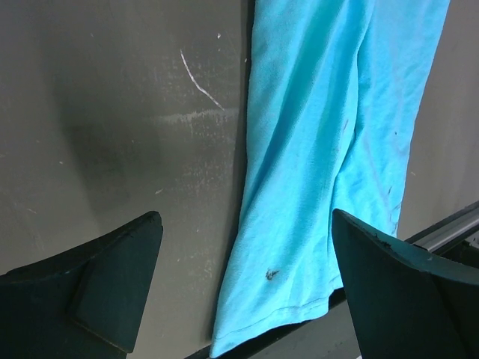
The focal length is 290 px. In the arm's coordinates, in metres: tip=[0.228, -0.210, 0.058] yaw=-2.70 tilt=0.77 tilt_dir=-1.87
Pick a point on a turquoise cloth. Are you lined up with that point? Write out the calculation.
Turquoise cloth: at (341, 66)
Spot straight below the gripper: (207, 191)
Error right in the image ≈ 0.088 m
Error up in the image ≈ 0.074 m
Image right, in the arm's axes = (cos(yaw), sin(yaw)) = (cos(-2.70), sin(-2.70)) = (-0.904, -0.427)
Image up, in the arm's axes = (-sin(yaw), cos(yaw)) = (0.427, -0.904)
Move = error right · image right + error up · image up = 0.088 · (-0.904, -0.427) + 0.074 · (0.427, -0.904) = (-0.048, -0.104) m
Goal = tip + move = (0.228, -0.210) + (-0.048, -0.104) = (0.180, -0.314) m
Distance to move = √((-0.048)² + (-0.104)²) = 0.115 m
Lined up (within 0.02 m)? 0.115 ≥ 0.02, so no
